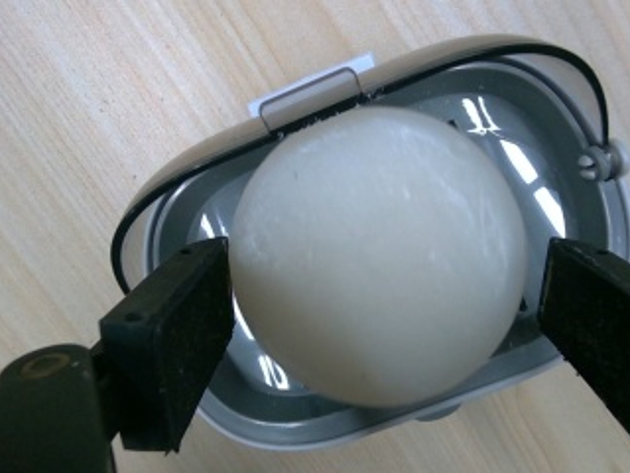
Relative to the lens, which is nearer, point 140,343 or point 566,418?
point 140,343

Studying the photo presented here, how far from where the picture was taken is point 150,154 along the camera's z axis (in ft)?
0.520

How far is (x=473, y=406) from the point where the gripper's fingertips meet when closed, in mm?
93

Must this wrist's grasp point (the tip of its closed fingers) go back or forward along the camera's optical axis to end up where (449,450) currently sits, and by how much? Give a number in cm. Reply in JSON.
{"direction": "forward", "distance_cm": 5.8}

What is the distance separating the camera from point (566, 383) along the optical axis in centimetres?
16.0

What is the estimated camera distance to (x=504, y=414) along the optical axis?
0.164 meters

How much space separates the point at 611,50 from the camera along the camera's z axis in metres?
0.137

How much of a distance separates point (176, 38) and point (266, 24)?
1.24 inches

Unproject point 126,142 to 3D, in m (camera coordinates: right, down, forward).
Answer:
(-0.067, -0.034, 0.158)

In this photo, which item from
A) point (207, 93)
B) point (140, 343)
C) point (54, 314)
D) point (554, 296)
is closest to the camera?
point (140, 343)

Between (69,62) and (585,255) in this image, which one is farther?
(69,62)

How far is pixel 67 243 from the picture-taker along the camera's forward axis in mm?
167

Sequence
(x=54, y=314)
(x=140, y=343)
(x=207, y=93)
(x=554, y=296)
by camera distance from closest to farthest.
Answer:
(x=140, y=343)
(x=554, y=296)
(x=207, y=93)
(x=54, y=314)

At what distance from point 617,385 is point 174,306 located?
75mm

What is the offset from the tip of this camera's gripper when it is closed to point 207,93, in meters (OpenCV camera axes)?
(-0.055, -0.056, 0.041)

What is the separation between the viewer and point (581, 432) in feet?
0.535

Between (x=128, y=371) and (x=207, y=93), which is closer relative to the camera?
(x=128, y=371)

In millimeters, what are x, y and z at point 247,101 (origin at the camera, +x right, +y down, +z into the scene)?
(-23, -47, 152)

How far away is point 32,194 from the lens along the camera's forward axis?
0.165 metres

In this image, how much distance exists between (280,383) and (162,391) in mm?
64

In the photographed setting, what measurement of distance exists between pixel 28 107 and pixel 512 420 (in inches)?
8.52

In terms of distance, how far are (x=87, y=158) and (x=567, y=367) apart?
197 millimetres

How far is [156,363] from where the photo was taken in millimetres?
66

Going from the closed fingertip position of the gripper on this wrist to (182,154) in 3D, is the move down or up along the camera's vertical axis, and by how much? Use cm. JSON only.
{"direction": "up", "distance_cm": 3.5}

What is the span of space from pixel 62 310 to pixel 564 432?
8.03 inches

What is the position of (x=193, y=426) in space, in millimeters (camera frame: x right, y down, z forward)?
(-48, 77, 177)

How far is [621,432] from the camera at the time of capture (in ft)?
0.530
